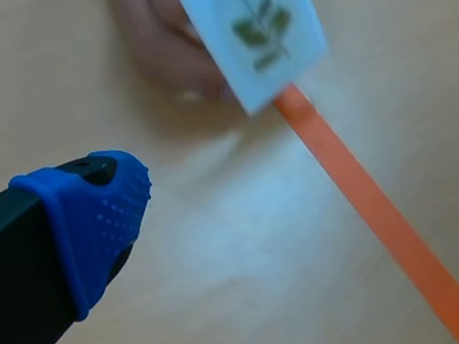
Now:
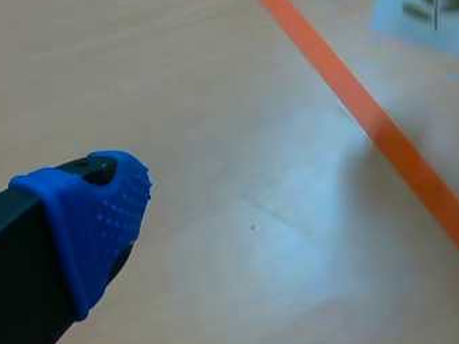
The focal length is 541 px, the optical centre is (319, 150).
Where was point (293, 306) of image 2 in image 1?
[193, 287]
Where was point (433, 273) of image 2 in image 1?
[340, 248]
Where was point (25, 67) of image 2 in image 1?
out of view
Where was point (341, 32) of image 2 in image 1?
hidden
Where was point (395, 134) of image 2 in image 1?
[305, 109]
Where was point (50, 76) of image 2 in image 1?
out of view
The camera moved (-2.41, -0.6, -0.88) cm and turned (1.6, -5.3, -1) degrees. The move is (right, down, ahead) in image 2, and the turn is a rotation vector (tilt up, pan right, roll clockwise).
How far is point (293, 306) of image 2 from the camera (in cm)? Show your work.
In image 1: (193, 287)
Lens distortion: small
Corrected for the turn = (193, 287) rotated by (-1.6, 5.3, 1) degrees = (242, 299)
Disparity in x = 242 − 293 = -51 px
Pixels from centre = 242 − 319 = -77 px
Depth = (focal length × move right − pixels from centre × move ahead) ÷ disparity = (541 × (-2.41) − (-77) × (-0.88)) ÷ (-51) = (-1303.81 − 67.76) ÷ (-51) = -1371.57 ÷ (-51) = 26.9 cm
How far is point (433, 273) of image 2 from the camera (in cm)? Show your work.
In image 1: (340, 248)
Lens distortion: small
Corrected for the turn = (340, 248) rotated by (-1.6, 5.3, 1) degrees = (389, 265)
Disparity in x = 389 − 433 = -44 px
Pixels from centre = 389 − 319 = 70 px
Depth = (focal length × move right − pixels from centre × move ahead) ÷ disparity = (541 × (-2.41) − 70 × (-0.88)) ÷ (-44) = (-1303.81 − (-61.6)) ÷ (-44) = -1242.21 ÷ (-44) = 28.2 cm
